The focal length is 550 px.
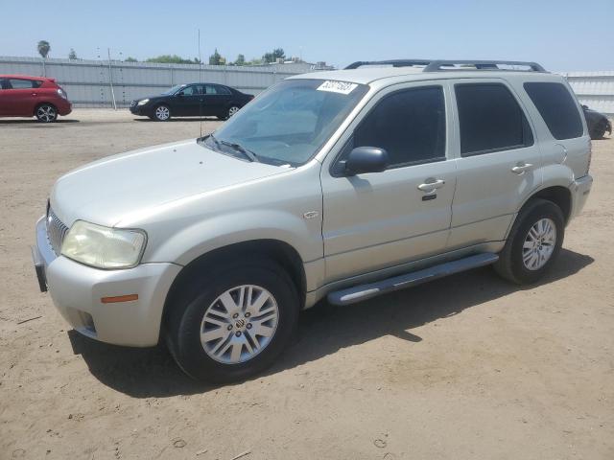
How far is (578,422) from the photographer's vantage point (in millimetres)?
3088

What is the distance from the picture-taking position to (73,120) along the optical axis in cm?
1911

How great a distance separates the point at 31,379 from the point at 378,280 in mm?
2363

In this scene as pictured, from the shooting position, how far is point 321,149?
355cm

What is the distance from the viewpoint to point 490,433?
2.96 metres

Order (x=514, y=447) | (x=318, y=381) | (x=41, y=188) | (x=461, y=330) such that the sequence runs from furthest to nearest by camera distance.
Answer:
(x=41, y=188)
(x=461, y=330)
(x=318, y=381)
(x=514, y=447)

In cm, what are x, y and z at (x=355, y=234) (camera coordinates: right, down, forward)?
(32, 3, 364)

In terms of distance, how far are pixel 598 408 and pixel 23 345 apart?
3683 millimetres

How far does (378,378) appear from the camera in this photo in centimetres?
347

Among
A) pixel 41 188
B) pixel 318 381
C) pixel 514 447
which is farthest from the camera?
pixel 41 188

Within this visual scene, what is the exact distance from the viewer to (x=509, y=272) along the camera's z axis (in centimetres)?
487

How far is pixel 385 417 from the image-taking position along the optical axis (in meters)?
3.09

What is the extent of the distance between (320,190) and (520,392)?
5.73 feet

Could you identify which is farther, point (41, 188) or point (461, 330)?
point (41, 188)

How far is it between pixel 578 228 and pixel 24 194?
7475 millimetres

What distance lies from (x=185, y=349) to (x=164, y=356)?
0.63m

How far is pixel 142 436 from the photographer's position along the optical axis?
2.89 meters

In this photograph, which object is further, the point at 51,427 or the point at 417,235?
the point at 417,235

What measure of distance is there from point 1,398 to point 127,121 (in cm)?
1791

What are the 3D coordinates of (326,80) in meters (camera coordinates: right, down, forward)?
(0.15, -1.15, 4.18)

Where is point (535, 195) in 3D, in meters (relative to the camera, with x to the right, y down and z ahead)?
(2.01, -0.31, 4.80)

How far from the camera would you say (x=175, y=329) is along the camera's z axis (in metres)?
3.11
